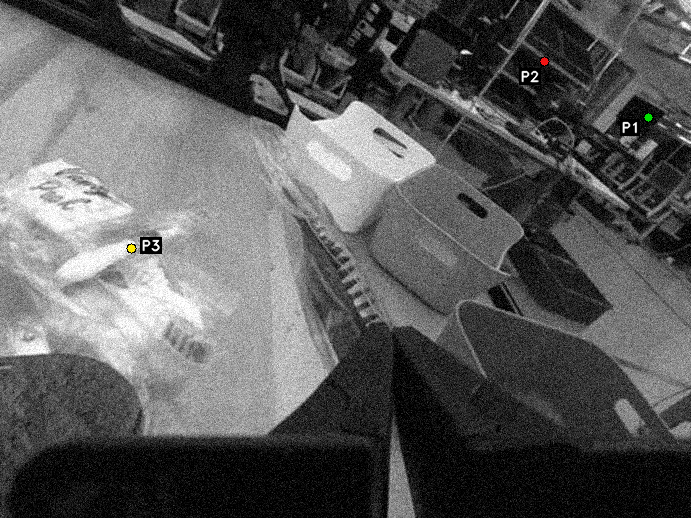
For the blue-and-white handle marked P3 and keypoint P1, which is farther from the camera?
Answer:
Keypoint P1 is the farther one.
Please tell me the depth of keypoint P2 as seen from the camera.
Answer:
It's roughly 4.36m from the lens.
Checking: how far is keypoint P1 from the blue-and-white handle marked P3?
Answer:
Roughly 5.82m.
